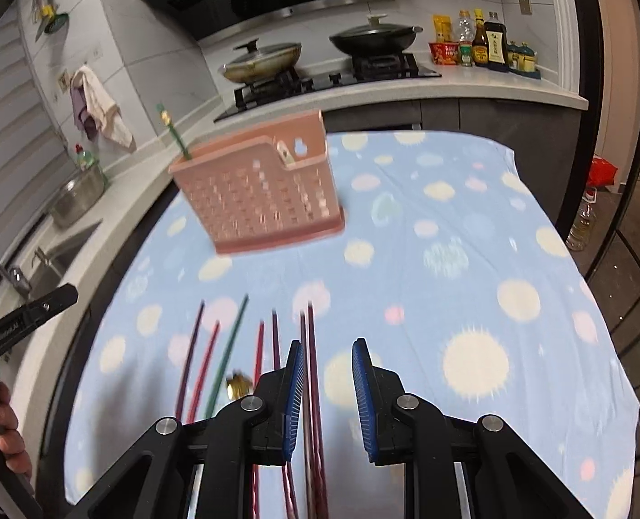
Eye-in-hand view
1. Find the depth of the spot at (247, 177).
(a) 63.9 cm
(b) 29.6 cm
(b) 29.6 cm
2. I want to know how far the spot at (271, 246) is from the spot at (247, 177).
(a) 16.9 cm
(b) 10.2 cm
(b) 10.2 cm
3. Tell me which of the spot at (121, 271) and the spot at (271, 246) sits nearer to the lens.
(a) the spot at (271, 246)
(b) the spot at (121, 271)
(a) the spot at (271, 246)
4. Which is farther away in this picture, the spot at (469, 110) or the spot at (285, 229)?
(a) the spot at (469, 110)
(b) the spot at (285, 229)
(a) the spot at (469, 110)
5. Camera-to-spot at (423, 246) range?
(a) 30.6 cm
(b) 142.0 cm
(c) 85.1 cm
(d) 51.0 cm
(a) 30.6 cm
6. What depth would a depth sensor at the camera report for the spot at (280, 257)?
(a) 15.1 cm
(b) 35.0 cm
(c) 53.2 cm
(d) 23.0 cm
(b) 35.0 cm
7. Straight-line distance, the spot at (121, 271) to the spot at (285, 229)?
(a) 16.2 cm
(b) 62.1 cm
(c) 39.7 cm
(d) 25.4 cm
(c) 39.7 cm
